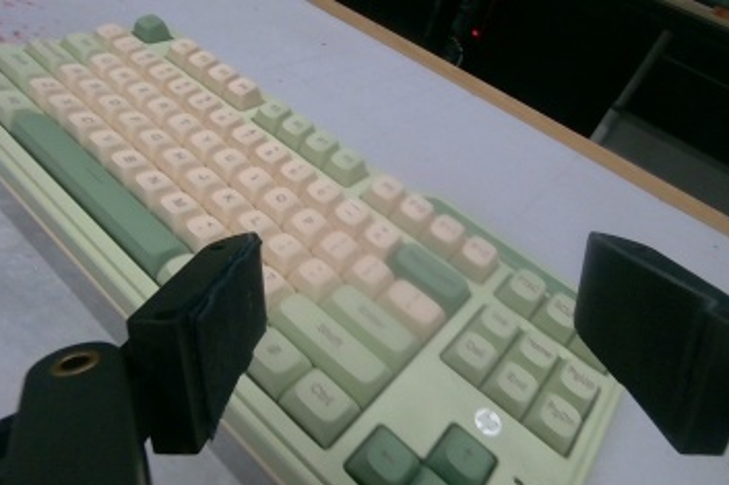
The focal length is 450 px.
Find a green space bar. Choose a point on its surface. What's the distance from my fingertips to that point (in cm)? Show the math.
Where the fingertips would meet: pixel (420, 282), depth: about 11.2 cm
Green space bar: pixel (135, 230), depth: about 18.0 cm
Forward = object depth - fingertip depth = 18.0 - 11.2 = 6.8 cm
Right of the fingertips: about -11.0 cm
Down from the fingertips: about -1.6 cm
Total distance = sqrt(forward^2 + right^2 + down^2) = sqrt(6.8^2 + (-11.0)^2 + (-1.6)^2) = 13.0 cm
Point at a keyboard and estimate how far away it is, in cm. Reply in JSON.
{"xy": [426, 386], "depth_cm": 16.8}
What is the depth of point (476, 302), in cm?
20.1
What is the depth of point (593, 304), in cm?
9.4
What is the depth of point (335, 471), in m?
0.141
